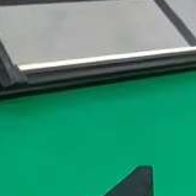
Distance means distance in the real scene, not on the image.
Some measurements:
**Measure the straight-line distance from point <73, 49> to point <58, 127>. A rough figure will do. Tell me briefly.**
Roughly 1.4 metres.

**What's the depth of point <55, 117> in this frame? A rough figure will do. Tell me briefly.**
Maybe 0.4 metres.

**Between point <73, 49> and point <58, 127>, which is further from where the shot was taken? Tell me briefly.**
Point <73, 49> is further.

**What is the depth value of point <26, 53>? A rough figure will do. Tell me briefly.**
About 1.7 metres from the camera.

